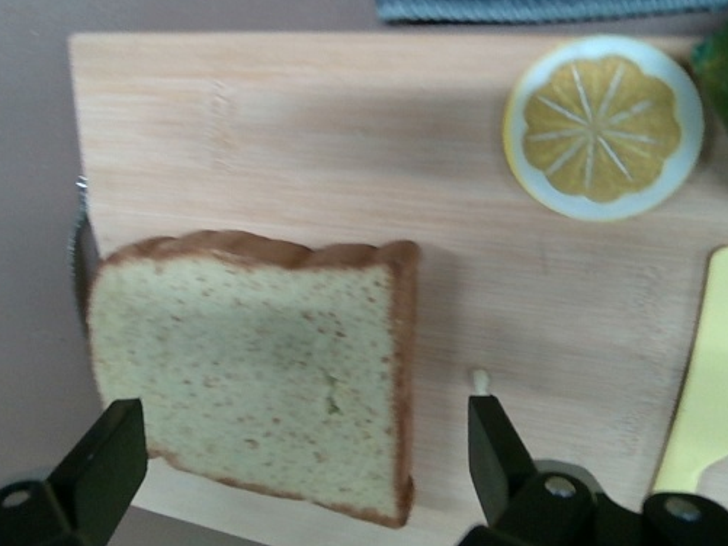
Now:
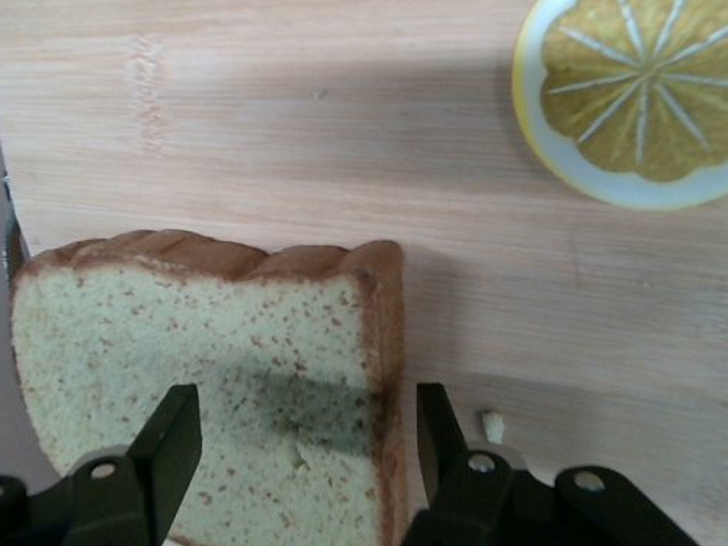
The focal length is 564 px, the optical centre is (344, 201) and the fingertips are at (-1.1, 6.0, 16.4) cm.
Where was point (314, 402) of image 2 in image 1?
[349, 361]
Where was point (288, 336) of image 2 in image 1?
[332, 310]
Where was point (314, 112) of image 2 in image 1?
[355, 144]
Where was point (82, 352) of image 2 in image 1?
[153, 327]
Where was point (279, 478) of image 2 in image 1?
[316, 423]
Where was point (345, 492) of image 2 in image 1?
[369, 431]
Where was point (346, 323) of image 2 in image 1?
[379, 300]
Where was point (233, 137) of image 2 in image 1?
[289, 160]
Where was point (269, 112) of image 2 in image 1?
[319, 142]
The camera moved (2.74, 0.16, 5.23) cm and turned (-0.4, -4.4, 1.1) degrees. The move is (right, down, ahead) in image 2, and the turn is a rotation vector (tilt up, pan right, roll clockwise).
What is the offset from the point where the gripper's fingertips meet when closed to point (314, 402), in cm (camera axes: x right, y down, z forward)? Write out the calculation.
Same point in image 1: (349, 361)
Lens distortion: small
Corrected for the turn = (349, 361) rotated by (0.4, 4.4, -1.1) degrees = (395, 357)
Disparity in x = 395 - 314 = 81 px
Pixels from centre = 395 - 344 = 51 px
Depth = (focal length * move right - pixels from centre * move ahead) / disparity = (564 * 2.74 - 51 * 5.23) / 81 = (1545.36 - 266.73) / 81 = 1278.63 / 81 = 15.8 cm
Right of the camera = (x - centre x) * depth / focal length = (314 - 344) * 15.8 / 564 = -0.8 cm
Down from the camera = (y - centre y) * depth / focal length = (402 - 201) * 15.8 / 564 = 5.6 cm
From the fingertips = (right, down, depth) - fingertips = (-0.8, 5.6, 15.8) - (-1.1, 6.0, 16.4) = (0.3, -0.4, -0.6) cm
Would closing now pinch that exact spot? yes
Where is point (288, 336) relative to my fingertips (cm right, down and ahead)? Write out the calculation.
Same point in image 1: (332, 310)
Lens distortion: small
Corrected for the turn = (332, 310) rotated by (0.4, 4.4, -1.1) degrees = (377, 306)
Disparity in x = 377 - 288 = 89 px
Pixels from centre = 377 - 344 = 33 px
Depth = (focal length * move right - pixels from centre * move ahead) / disparity = (564 * 2.74 - 33 * 5.23) / 89 = (1545.36 - 172.59) / 89 = 1372.77 / 89 = 15.4 cm
Right of the camera = (x - centre x) * depth / focal length = (288 - 344) * 15.4 / 564 = -1.5 cm
Down from the camera = (y - centre y) * depth / focal length = (336 - 201) * 15.4 / 564 = 3.7 cm
From the fingertips = (right, down, depth) - fingertips = (-1.5, 3.7, 15.4) - (-1.1, 6.0, 16.4) = (-0.4, -2.3, -1.0) cm
Would closing now pinch that exact spot? no
